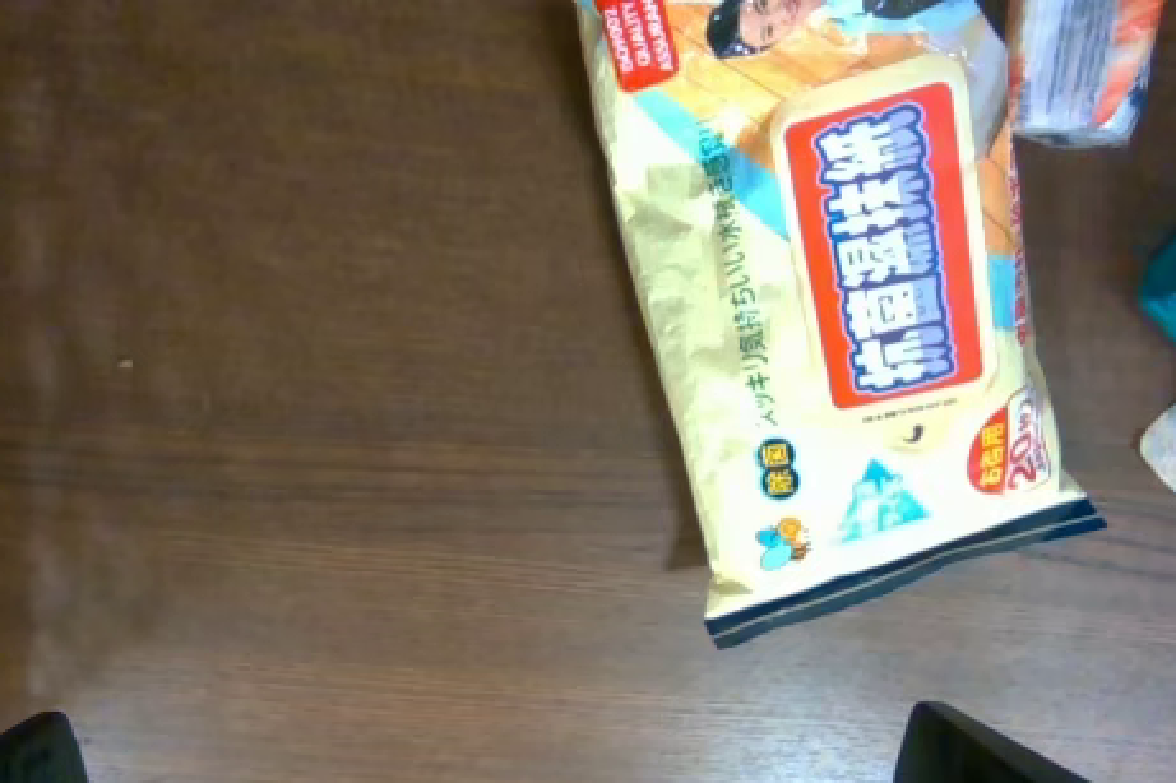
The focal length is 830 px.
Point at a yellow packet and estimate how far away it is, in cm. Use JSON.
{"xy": [804, 116], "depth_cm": 23.2}
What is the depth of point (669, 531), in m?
0.29
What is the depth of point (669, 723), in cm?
31.1
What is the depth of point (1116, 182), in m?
0.27
